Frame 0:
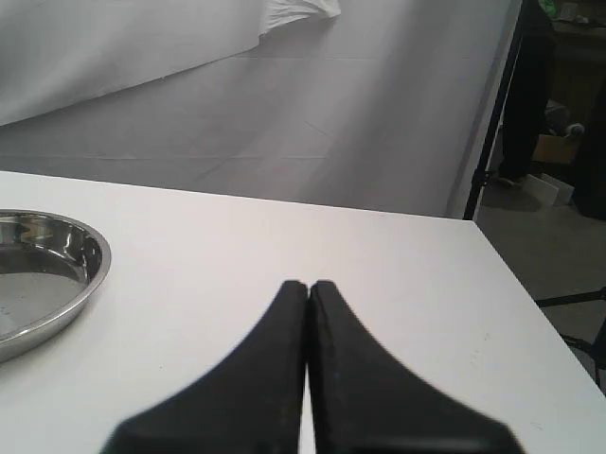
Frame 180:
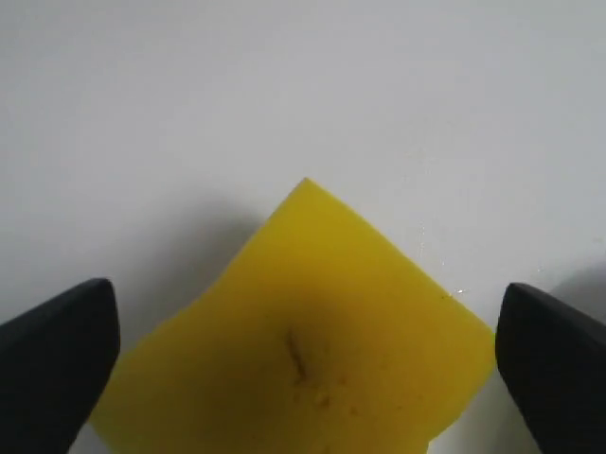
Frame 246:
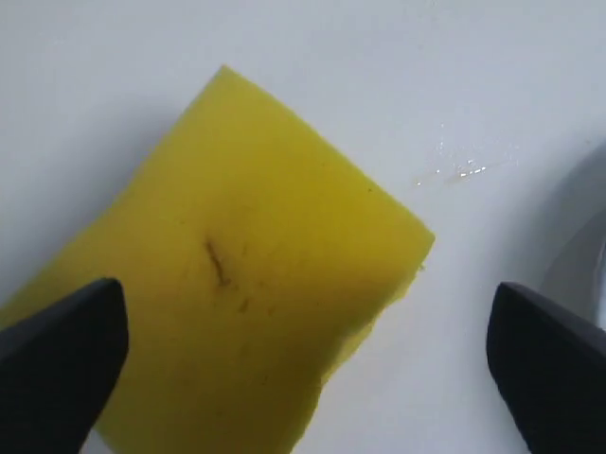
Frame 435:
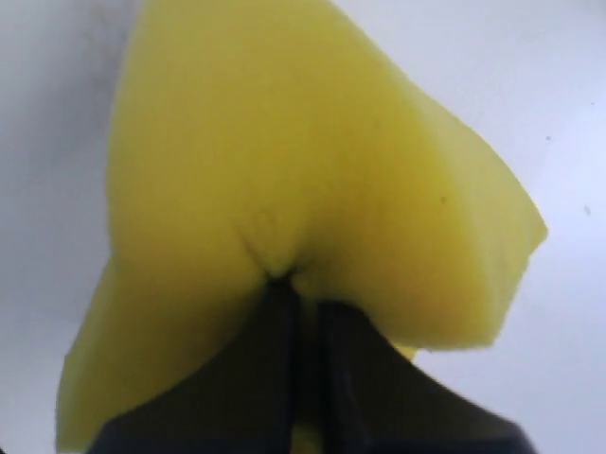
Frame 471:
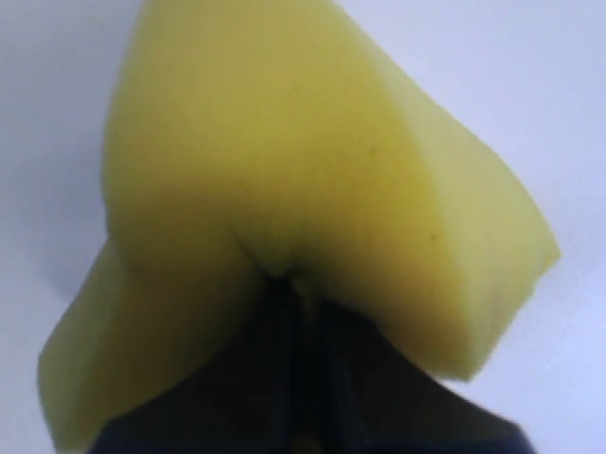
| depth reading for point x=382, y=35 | 128 mm |
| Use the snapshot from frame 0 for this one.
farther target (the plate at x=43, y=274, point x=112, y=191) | point x=112, y=191 |
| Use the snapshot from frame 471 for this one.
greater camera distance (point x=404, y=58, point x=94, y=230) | point x=94, y=230 |
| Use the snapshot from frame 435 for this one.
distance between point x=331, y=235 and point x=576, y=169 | 91 mm |
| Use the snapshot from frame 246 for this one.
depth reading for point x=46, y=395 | 88 mm |
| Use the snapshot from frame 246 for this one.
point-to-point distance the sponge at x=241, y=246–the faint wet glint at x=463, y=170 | 134 mm |
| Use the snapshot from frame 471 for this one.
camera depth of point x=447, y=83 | 126 mm |
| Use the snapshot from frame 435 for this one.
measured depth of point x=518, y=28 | 144 mm |
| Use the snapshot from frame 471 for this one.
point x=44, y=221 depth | 157 mm |
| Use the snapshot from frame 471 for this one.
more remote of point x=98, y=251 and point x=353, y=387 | point x=98, y=251 |
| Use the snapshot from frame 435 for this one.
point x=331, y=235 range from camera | 119 mm |
